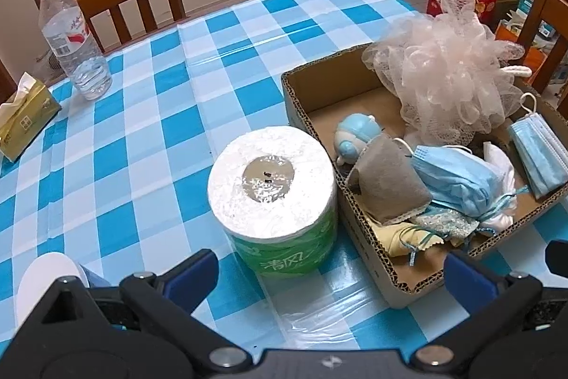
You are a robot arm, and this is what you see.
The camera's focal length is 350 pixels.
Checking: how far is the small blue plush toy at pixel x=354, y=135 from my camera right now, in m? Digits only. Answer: 0.324
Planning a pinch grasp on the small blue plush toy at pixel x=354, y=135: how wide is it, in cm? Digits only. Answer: 3.5
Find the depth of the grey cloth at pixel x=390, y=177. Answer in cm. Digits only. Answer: 30.1
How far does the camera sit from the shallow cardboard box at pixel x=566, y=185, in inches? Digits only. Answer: 11.2
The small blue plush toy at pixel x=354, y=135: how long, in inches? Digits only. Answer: 1.9
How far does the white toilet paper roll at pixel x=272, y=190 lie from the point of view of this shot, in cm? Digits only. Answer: 25.0
